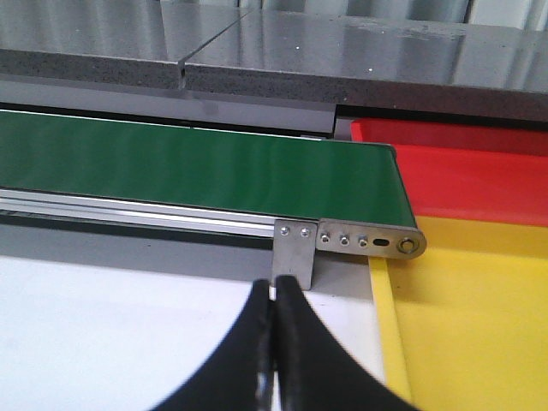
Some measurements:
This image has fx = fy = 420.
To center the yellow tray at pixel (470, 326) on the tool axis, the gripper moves 15 cm right and 14 cm down.
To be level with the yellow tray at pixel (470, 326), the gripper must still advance 17 cm.
